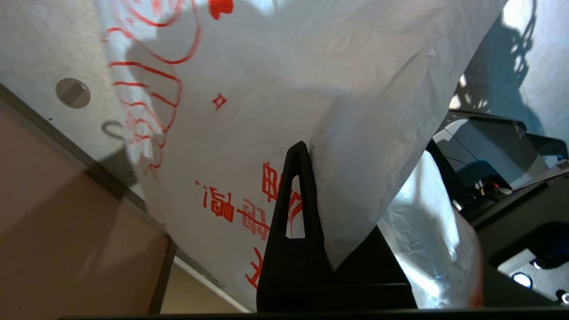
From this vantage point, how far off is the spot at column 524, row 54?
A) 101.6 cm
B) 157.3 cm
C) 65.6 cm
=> C
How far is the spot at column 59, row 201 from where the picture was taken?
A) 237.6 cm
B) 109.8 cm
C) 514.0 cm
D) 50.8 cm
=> D
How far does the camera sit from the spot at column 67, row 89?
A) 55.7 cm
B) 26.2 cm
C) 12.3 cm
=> A
